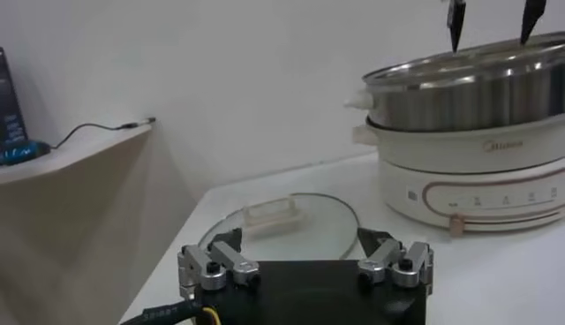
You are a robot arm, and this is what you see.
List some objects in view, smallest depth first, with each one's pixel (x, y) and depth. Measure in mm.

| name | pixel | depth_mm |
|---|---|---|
| stainless steel steamer pot | [507, 83] | 305 |
| white electric cooker | [473, 139] | 336 |
| glass pot lid | [296, 226] | 511 |
| black electronic device | [21, 151] | 533 |
| black electronic device | [12, 129] | 724 |

